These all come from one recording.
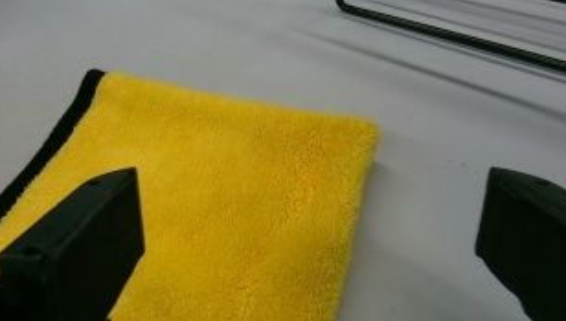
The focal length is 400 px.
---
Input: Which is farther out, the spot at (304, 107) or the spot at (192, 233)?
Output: the spot at (304, 107)
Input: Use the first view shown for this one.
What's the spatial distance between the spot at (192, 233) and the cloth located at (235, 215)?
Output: 18 mm
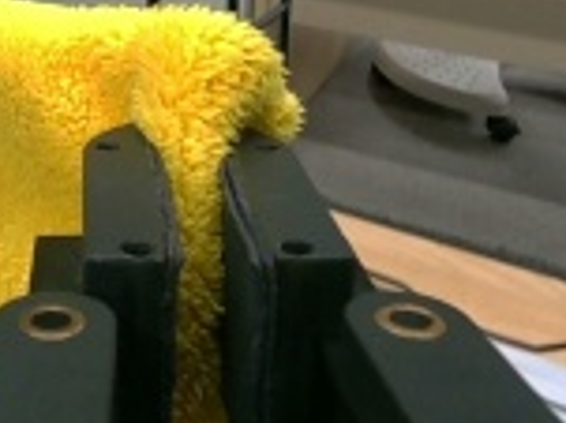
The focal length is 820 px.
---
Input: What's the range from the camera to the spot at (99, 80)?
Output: 116 mm
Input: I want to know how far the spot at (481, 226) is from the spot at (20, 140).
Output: 1592 mm
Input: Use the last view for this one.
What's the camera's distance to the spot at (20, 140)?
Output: 122 mm
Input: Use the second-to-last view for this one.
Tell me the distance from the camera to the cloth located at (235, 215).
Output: 152 mm
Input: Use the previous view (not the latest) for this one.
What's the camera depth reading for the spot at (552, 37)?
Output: 187 mm
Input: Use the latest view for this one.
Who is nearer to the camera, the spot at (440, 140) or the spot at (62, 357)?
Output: the spot at (62, 357)
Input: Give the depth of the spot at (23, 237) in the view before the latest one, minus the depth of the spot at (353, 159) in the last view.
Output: -1768 mm
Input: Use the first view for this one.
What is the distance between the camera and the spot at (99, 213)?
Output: 74 mm
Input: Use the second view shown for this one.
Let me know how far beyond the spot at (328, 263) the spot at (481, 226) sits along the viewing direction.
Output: 1585 mm
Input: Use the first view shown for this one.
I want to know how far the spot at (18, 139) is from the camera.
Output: 216 mm
